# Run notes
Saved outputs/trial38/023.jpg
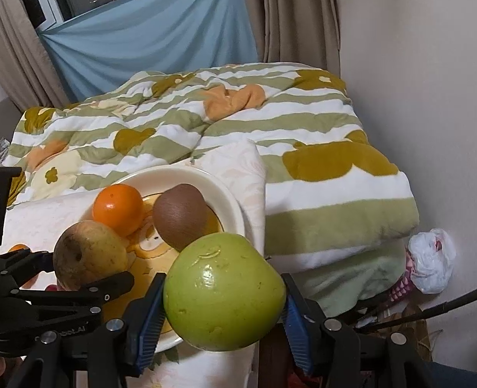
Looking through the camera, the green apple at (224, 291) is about 7.9 cm away.
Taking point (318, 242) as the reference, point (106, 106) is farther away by 52.5 cm.
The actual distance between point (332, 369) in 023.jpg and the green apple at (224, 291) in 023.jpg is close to 4.7 cm.
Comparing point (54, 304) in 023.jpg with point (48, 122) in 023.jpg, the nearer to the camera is point (54, 304) in 023.jpg.
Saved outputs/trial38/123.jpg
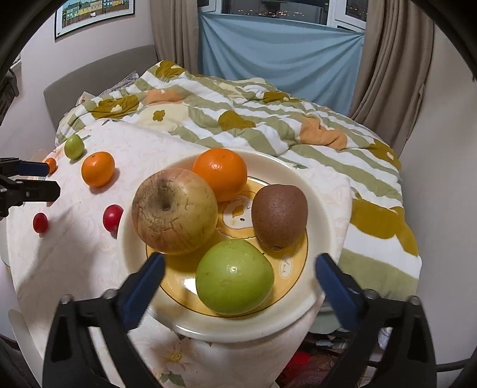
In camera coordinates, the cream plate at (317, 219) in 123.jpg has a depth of 16.8 cm.
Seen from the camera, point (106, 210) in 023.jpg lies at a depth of 20.8 cm.
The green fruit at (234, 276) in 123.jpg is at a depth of 10.5 cm.
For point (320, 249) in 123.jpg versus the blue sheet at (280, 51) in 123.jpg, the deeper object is the blue sheet at (280, 51) in 123.jpg.
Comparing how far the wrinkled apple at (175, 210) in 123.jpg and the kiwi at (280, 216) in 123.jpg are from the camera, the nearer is the wrinkled apple.
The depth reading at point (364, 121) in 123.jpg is 91.4 cm.
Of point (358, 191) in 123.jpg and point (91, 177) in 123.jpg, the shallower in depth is point (91, 177) in 123.jpg.
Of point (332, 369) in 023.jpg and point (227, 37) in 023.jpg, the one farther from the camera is point (227, 37) in 023.jpg.
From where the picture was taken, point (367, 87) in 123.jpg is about 75.8 cm away.
